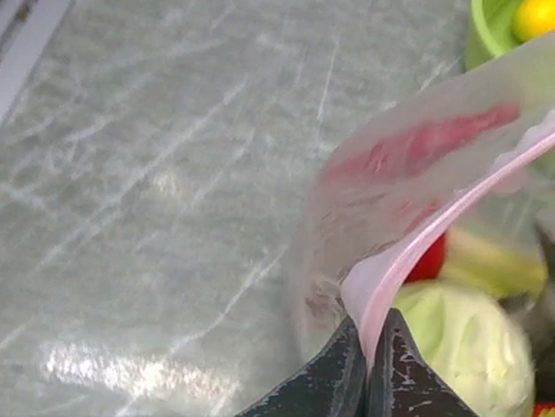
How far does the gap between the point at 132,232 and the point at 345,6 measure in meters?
0.256

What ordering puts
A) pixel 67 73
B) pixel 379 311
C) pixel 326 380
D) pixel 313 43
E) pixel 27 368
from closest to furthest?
pixel 326 380
pixel 379 311
pixel 27 368
pixel 67 73
pixel 313 43

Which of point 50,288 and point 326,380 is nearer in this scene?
point 326,380

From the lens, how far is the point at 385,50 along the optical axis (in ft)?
1.687

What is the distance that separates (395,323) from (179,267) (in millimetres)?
316

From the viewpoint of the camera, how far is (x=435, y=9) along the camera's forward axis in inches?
21.20

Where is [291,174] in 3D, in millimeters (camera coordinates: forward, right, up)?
(462, 12, 25)

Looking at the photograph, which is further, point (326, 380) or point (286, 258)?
point (286, 258)

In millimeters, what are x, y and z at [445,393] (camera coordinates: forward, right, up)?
(87, 24, -27)

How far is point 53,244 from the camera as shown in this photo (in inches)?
16.74

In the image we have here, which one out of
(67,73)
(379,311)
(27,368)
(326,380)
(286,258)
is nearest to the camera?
(326,380)

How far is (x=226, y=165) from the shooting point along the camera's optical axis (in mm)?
459

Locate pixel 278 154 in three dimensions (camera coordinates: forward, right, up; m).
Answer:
(0.467, 0.003, 0.040)

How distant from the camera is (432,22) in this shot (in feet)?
1.748

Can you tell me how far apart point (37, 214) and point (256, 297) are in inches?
5.79

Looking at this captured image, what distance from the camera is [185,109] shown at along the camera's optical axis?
47.2cm

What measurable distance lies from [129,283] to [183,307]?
0.037 m

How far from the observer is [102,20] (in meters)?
0.491

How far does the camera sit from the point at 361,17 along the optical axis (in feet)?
1.718

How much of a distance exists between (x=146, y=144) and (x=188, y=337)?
0.139 meters

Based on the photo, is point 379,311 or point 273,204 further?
point 273,204

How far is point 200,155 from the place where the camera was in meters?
0.459

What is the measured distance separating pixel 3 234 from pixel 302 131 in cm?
20.8
